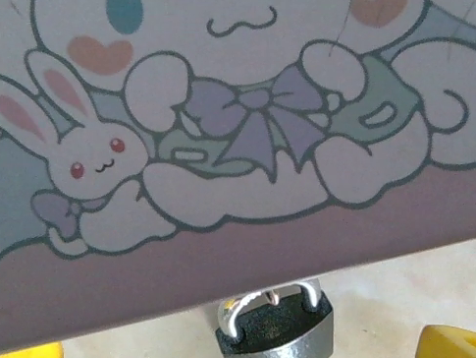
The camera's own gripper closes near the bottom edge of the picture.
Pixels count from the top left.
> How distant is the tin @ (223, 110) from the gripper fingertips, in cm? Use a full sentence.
From the fingertips, the distance to the tin @ (223, 110) comes to 6.0 cm.
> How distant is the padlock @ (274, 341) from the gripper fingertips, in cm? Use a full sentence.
From the fingertips, the distance to the padlock @ (274, 341) comes to 1.6 cm.
